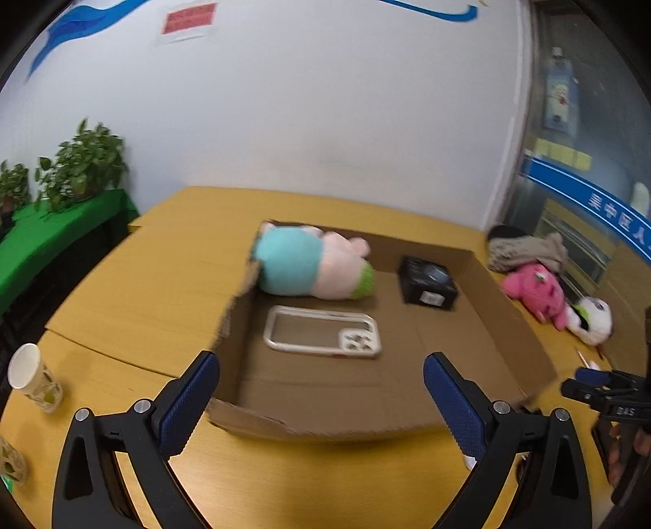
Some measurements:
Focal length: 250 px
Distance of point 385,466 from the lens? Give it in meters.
0.203 meters, roughly.
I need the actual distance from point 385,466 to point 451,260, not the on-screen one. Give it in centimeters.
It comes to 43.9 centimeters.
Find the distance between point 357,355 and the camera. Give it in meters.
Somewhere near 0.311 meters.
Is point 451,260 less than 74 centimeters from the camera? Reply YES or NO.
YES
